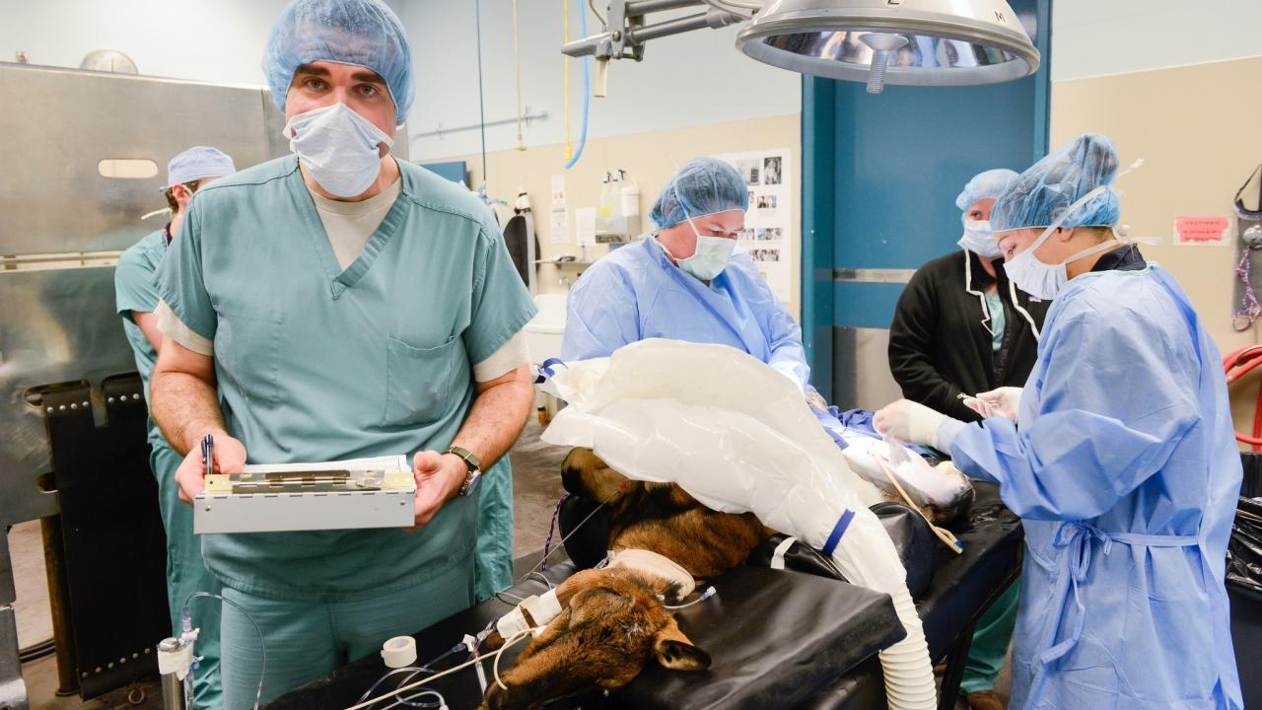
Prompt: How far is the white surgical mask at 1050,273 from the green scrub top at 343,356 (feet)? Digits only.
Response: 4.2

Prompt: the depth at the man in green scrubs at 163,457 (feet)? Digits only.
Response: 7.6

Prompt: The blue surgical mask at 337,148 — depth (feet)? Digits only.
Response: 4.6

